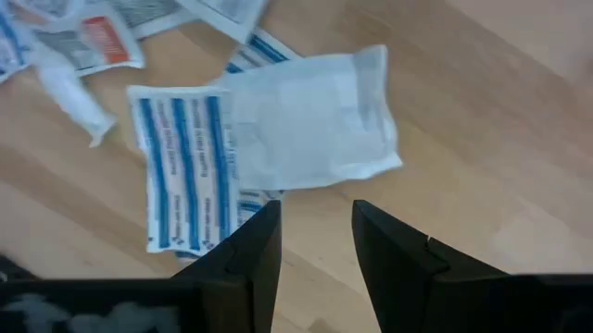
How far apart are the plain white packet at x=316, y=132 and the blue-striped knuckle bandage packet at x=180, y=115 in real space, point to point, in cm? Round it.
About 7 centimeters.

To grasp the plain white packet at x=316, y=132, what opening width is needed, in cm? Round it.
About 7 centimeters.

Depth to the plain white packet at x=316, y=132, please. Answer in cm. Round it.
About 14 centimeters.

How much distance separates the camera from the blue-striped knuckle bandage packet at x=180, y=115, in cm? Round it.
About 15 centimeters.

